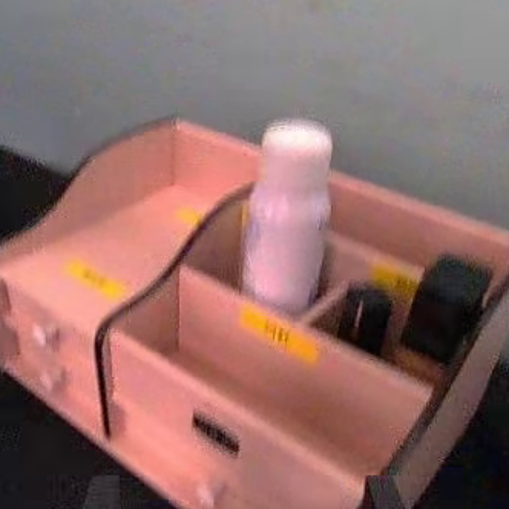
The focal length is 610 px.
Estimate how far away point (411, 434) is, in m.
0.26
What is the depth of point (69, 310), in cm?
35.8
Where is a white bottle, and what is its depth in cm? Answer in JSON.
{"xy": [290, 200], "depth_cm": 30.5}
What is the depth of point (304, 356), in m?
0.32
